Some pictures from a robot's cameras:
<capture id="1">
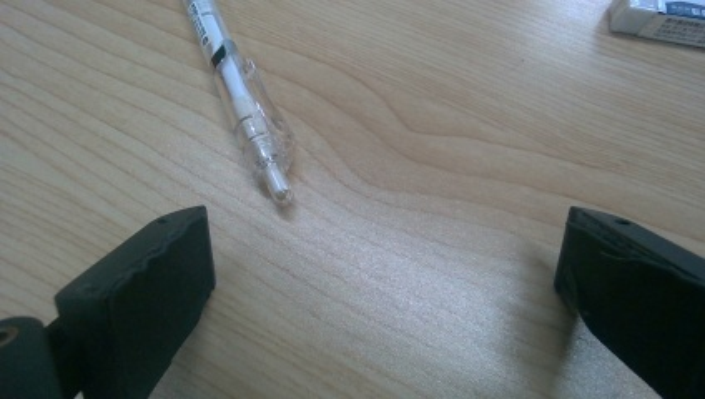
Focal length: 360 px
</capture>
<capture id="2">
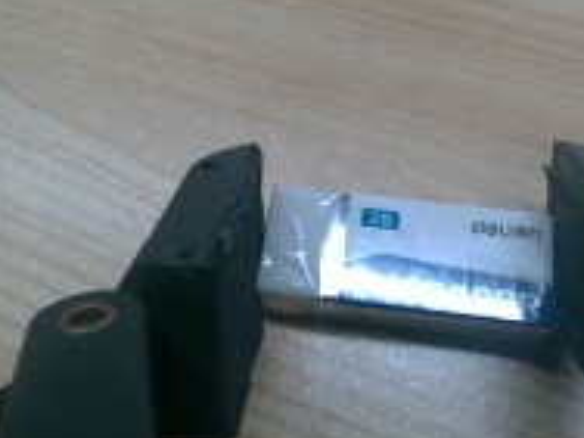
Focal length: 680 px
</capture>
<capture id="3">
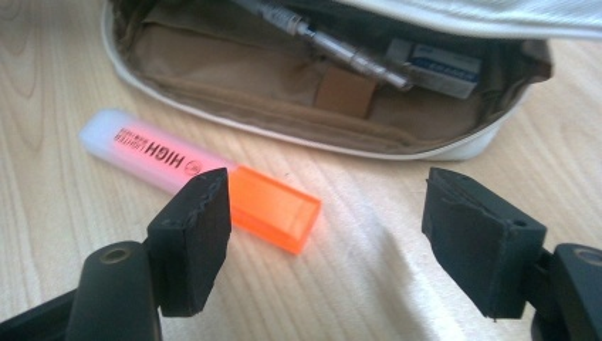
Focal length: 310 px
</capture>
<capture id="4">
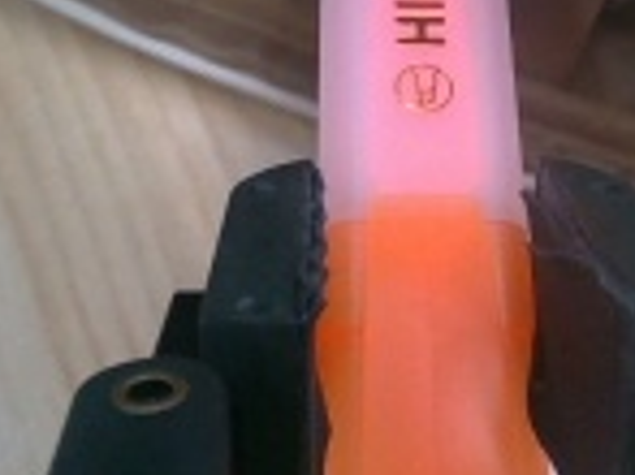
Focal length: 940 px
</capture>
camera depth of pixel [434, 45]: 3.8 inches.
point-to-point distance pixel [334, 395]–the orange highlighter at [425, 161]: 1.0 inches.
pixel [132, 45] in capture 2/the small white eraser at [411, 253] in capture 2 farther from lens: Pixel [132, 45] in capture 2.
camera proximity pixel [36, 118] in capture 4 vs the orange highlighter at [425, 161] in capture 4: The orange highlighter at [425, 161] in capture 4.
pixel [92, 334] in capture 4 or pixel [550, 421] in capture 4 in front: Pixel [550, 421] in capture 4.
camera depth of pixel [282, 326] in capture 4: 2.8 inches.
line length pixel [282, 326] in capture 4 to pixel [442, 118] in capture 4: 1.3 inches.
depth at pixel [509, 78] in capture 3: 5.4 inches.
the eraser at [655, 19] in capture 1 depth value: 5.2 inches.
